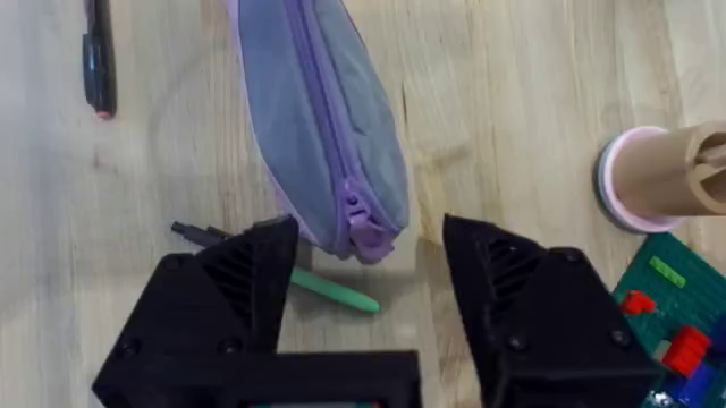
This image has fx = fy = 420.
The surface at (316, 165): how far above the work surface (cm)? 8.7
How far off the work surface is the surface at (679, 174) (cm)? 6.6
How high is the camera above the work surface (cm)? 29.0
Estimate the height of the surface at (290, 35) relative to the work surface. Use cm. 8.9
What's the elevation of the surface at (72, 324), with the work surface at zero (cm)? 0.0
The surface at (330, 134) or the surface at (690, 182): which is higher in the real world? surface at (330, 134)
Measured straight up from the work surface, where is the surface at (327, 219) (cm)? 8.1
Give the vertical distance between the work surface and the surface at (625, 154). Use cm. 2.1
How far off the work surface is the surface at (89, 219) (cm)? 0.0
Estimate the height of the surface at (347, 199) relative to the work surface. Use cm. 9.1
